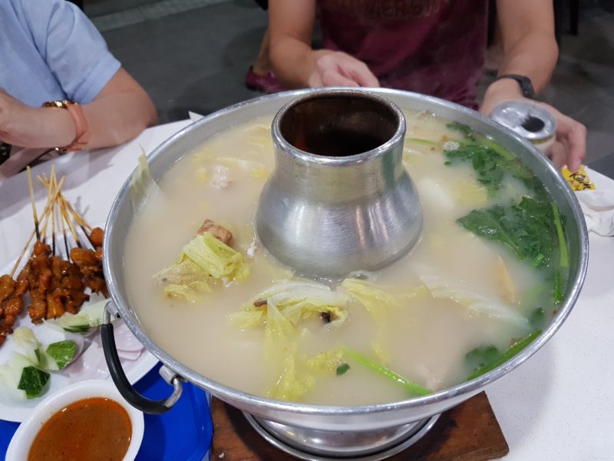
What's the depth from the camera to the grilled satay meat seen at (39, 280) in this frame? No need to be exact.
About 672 mm
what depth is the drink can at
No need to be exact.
About 628 mm
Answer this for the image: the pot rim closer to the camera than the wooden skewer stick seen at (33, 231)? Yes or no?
Yes
